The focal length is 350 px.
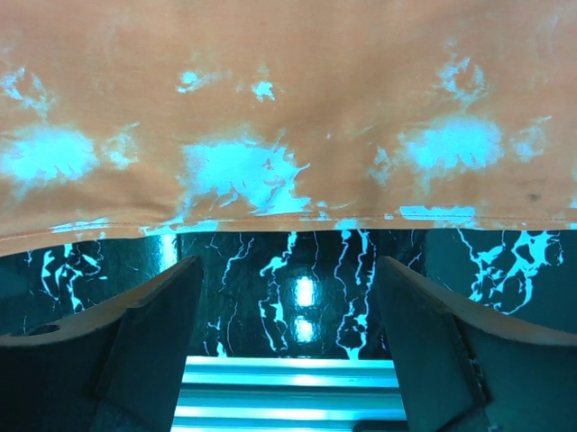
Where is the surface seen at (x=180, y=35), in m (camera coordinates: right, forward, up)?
(-0.071, 0.222, 0.117)

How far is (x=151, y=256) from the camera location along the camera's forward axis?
0.269 m

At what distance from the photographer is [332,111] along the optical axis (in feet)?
0.774

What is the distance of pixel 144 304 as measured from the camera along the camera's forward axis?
0.306 feet

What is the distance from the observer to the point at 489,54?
239mm

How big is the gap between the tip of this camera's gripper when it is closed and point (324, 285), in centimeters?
12.9

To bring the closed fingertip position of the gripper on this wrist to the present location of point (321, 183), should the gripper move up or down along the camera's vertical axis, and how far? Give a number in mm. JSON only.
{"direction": "up", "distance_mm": 45}

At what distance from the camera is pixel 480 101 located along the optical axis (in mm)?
242

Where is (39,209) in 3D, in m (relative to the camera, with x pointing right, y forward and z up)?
(-0.183, 0.253, 0.008)

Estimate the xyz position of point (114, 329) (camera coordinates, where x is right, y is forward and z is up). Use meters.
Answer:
(-0.039, 0.077, -0.024)

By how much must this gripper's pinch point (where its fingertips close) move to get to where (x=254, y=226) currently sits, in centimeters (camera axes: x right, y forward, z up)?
(-2.5, 10.1, 1.5)

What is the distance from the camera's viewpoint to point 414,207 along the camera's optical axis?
251 millimetres

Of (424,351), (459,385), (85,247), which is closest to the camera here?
(459,385)

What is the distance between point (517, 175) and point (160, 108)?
0.824 feet

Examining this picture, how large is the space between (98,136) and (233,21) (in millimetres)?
120

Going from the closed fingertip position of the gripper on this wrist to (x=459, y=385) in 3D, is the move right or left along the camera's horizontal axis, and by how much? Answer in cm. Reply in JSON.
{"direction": "right", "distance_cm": 3.9}

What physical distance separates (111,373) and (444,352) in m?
0.076

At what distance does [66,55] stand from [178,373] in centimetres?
22.0

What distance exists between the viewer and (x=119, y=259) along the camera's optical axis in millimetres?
269

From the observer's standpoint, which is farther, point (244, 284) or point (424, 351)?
point (244, 284)

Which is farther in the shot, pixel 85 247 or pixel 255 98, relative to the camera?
pixel 85 247

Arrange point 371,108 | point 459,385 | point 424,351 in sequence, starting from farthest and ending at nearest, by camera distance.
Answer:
point 371,108
point 424,351
point 459,385

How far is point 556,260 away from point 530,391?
0.874 ft

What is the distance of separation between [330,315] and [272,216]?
0.303 ft

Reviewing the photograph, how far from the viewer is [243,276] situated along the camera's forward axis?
0.271 metres

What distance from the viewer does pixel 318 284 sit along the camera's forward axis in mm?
271

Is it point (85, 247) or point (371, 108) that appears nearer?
point (371, 108)
